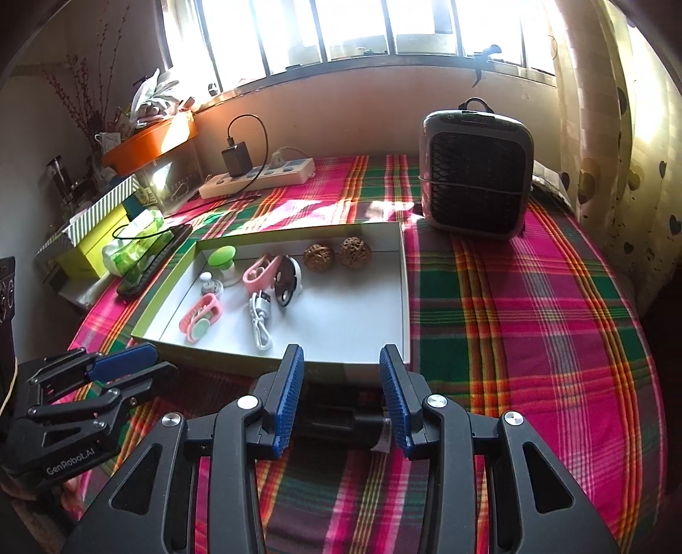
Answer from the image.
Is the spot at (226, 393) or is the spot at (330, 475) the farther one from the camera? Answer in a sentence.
In terms of distance to the camera, between the spot at (226, 393) and the spot at (330, 475) the larger belongs to the spot at (226, 393).
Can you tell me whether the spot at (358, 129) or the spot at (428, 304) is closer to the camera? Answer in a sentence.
Weighing the spot at (358, 129) against the spot at (428, 304) for camera distance, the nearer is the spot at (428, 304).
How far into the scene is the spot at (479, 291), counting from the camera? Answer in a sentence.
The distance between the camera and the spot at (479, 291) comes out to 20.7 cm.
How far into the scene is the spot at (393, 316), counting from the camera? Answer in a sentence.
Along the camera's viewing axis, the spot at (393, 316) is 20.4 cm out.
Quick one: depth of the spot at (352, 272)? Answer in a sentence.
The spot at (352, 272) sits 24.7 cm from the camera.
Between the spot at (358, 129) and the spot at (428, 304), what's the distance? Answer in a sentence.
distance from the spot at (358, 129) to the spot at (428, 304) is roughly 44.2 cm
